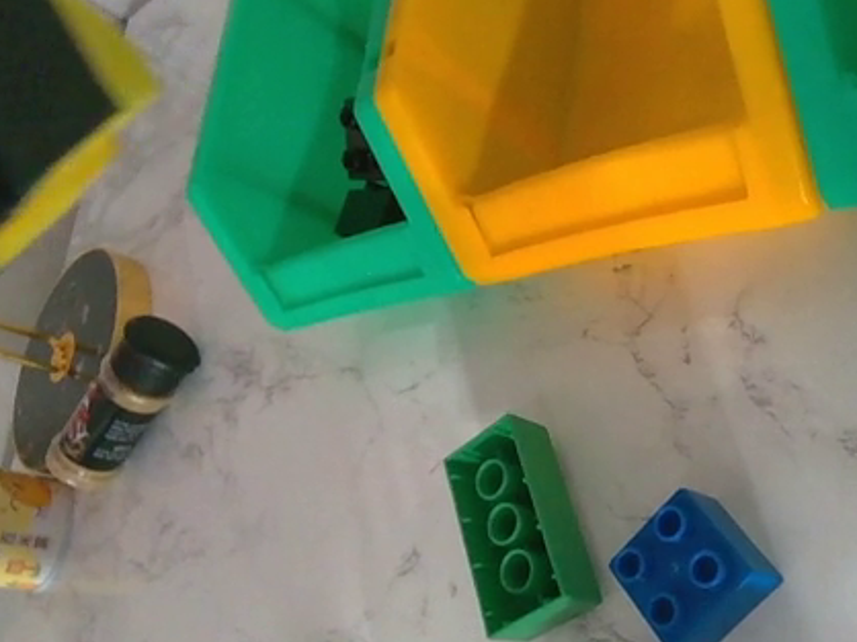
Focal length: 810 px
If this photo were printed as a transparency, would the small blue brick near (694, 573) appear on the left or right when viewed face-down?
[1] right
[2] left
2
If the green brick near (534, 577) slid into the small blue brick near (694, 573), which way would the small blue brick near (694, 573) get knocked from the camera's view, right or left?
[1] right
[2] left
1
